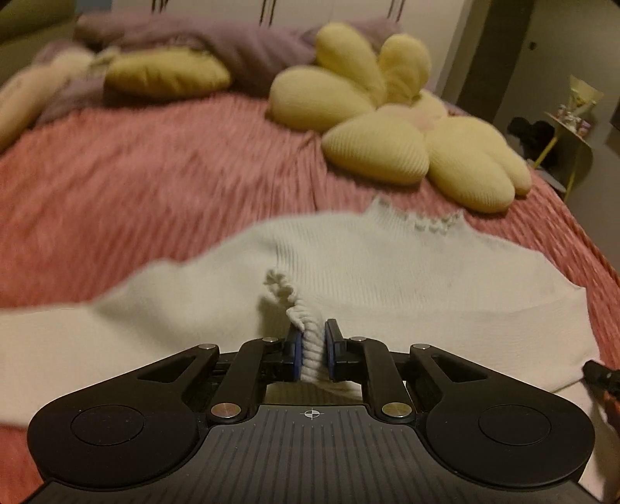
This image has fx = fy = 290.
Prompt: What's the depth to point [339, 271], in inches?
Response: 9.0 in

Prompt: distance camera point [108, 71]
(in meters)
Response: 0.398 m

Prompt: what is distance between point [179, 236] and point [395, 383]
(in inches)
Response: 9.0 in

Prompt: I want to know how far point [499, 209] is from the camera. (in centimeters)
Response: 35.4 cm

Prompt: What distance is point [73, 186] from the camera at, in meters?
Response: 0.260 m

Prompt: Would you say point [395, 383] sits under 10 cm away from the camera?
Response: yes

